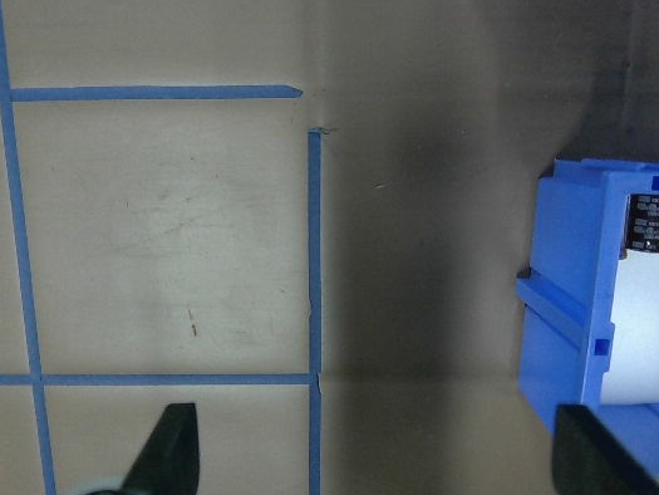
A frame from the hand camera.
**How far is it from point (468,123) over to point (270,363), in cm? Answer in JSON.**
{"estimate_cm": 25.5}

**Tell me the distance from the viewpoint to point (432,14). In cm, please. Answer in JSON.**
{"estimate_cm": 43.0}

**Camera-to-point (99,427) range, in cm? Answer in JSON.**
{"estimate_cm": 51.1}

